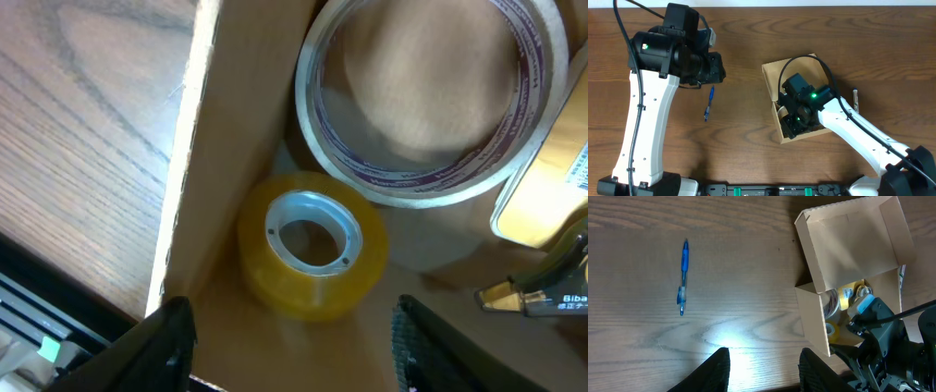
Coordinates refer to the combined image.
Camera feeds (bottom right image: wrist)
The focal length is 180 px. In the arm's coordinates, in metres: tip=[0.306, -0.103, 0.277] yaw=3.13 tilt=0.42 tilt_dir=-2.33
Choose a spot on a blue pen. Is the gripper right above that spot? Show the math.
Blue pen: pixel (684, 277)
Spot straight below the gripper: (722, 289)
Error right in the image: about -0.073 m
Error up in the image: about 0.025 m
Image right, in the arm's axes = (cos(yaw), sin(yaw)) = (cos(3.13), sin(3.13)) = (-1.000, 0.012)
Image up, in the arm's axes = (-sin(yaw), cos(yaw)) = (-0.012, -1.000)
Move = error right * image right + error up * image up = -0.073 * (-1.000, 0.012) + 0.025 * (-0.012, -1.000) = (0.073, -0.026) m
Target = tip + move = (0.306, -0.103) + (0.073, -0.026) = (0.379, -0.129) m
Distance to move = sqrt(0.073^2 + (-0.026)^2) = 0.077 m
Lined up (within 0.02 m)? 0.077 >= 0.02, so no
